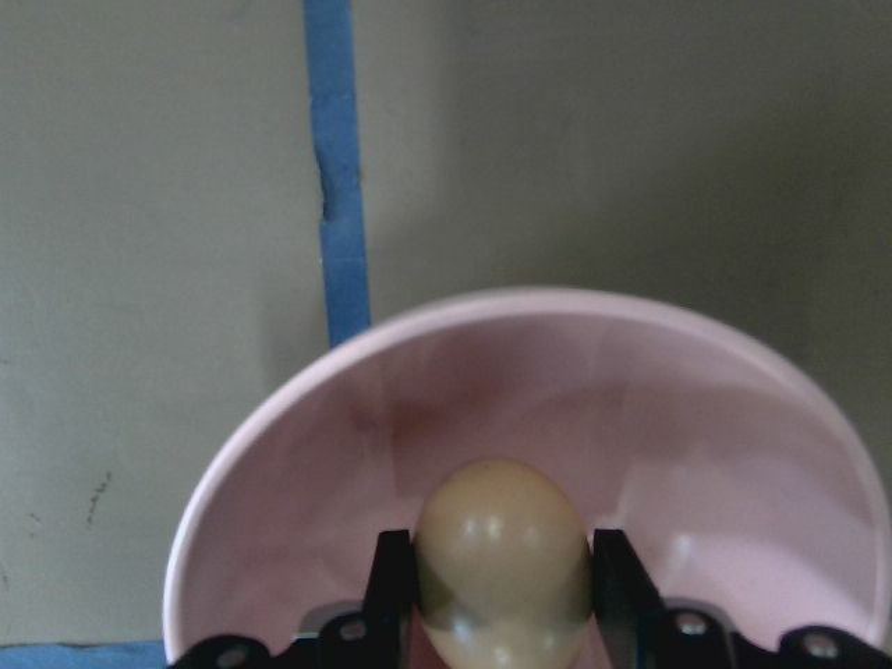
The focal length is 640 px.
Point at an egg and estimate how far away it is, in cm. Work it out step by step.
Pixel: (502, 551)
Edges: (417, 563), (588, 563)
Size in pixels = 588 - 417 = 171 px
True size: about 3.8 cm
Distance from the camera = focal length * true size / size in pixels = 640 * 3.8 / 171 = 14.2 cm
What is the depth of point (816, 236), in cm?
15.6
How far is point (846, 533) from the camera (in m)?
0.121
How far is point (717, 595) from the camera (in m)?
0.153
